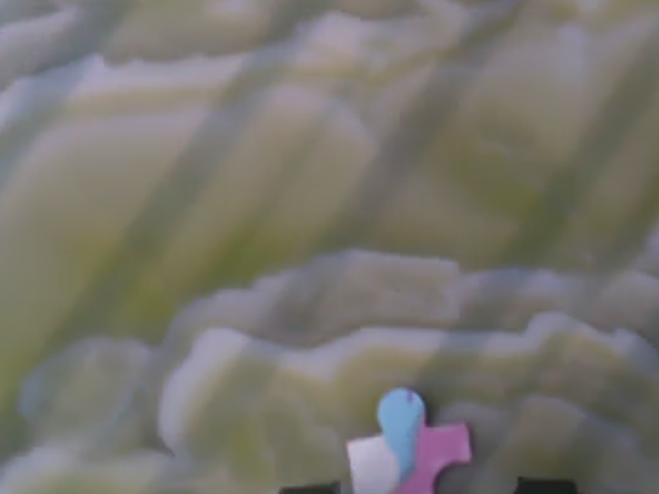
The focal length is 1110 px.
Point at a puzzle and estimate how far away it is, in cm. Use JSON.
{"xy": [398, 458], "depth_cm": 27.5}
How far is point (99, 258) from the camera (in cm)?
27.3
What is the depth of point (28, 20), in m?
0.273
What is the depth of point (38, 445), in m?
0.272
